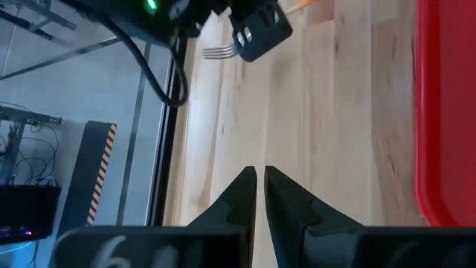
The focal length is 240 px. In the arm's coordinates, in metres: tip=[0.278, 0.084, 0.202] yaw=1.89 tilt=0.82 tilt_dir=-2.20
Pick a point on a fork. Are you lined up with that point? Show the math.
Fork: pixel (222, 52)
Going straight down, the gripper lands at: (344, 195)
Offset right in the image: about -0.169 m
Offset up in the image: about 0.249 m
Image right, in the arm's axes = (cos(yaw), sin(yaw)) = (cos(1.89), sin(1.89)) = (-0.314, 0.949)
Image up, in the arm's axes = (-sin(yaw), cos(yaw)) = (-0.949, -0.314)
Move = offset right * image right + offset up * image up = -0.169 * (-0.314, 0.949) + 0.249 * (-0.949, -0.314) = (-0.183, -0.239) m
Target = tip + move = (0.278, 0.084) + (-0.183, -0.239) = (0.095, -0.155) m
Length of the move = sqrt((-0.183)^2 + (-0.239)^2) = 0.301 m
Lined up (within 0.02 m)? 0.301 >= 0.02, so no
